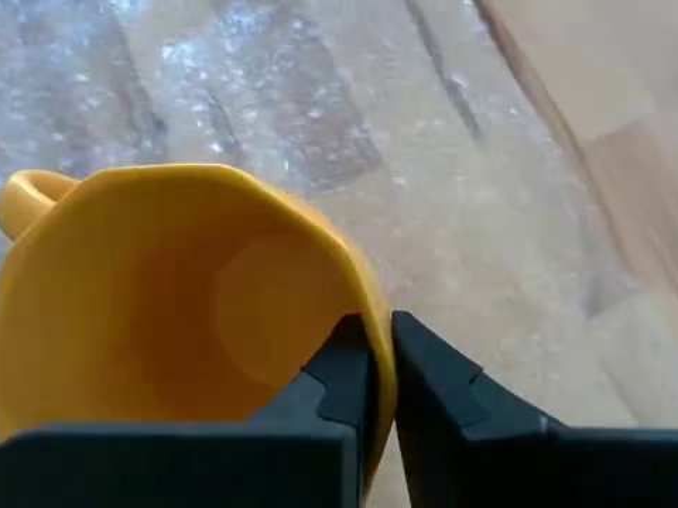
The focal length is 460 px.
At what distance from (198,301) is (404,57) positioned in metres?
0.171

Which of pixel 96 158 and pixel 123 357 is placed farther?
pixel 96 158

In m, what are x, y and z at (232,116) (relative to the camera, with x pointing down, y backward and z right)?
(-0.072, -0.240, -0.056)

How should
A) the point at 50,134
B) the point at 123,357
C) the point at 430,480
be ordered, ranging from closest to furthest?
the point at 430,480
the point at 123,357
the point at 50,134

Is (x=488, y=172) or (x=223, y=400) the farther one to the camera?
(x=488, y=172)

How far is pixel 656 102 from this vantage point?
0.221 m

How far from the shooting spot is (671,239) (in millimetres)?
205

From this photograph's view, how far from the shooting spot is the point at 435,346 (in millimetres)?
86

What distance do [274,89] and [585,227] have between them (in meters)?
0.168

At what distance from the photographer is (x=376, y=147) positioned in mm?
228

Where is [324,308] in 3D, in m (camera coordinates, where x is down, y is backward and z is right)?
(0.016, -0.134, -0.004)

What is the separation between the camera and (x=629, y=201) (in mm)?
211

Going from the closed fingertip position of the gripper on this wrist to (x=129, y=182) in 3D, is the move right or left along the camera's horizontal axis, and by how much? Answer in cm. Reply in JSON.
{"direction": "left", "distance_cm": 5.6}

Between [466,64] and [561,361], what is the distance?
15.2cm

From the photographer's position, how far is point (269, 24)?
0.824 ft

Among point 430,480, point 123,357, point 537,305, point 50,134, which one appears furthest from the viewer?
point 50,134

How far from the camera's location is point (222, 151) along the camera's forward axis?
235 mm

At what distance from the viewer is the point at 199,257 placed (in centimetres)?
13.6

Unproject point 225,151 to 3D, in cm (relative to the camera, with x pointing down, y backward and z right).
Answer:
(-5.3, -23.5, -5.9)

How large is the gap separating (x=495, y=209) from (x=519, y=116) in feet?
0.165

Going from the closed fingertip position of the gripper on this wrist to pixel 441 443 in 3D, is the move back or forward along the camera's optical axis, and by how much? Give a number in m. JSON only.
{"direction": "back", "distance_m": 0.046}

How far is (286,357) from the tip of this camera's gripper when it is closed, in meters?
0.042

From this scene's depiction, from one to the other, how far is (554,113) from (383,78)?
0.283 feet

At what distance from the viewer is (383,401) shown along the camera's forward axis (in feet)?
0.273

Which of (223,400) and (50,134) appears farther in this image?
(50,134)

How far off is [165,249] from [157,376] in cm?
3.7

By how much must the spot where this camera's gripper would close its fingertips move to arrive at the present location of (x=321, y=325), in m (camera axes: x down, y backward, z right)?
(0.001, -0.026, -0.015)
